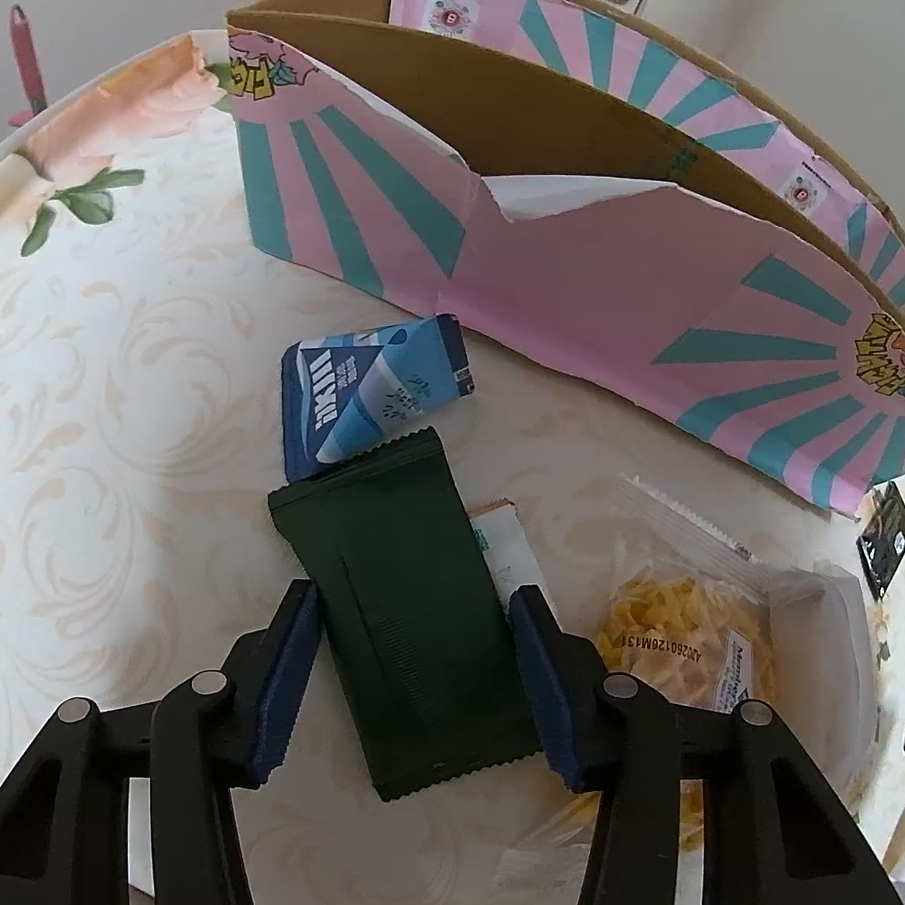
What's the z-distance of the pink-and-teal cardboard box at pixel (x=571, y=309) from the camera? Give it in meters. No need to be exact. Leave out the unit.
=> 0.14
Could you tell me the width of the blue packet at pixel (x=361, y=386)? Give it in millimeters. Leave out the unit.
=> 33
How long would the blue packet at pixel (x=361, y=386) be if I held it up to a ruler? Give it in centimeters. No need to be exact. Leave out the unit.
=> 6
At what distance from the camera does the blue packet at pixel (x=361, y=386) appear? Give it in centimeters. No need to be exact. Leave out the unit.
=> 12
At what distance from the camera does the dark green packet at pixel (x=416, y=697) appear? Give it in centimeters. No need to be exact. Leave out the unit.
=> 11
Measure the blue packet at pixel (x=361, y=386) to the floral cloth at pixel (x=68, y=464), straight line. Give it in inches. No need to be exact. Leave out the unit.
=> 4
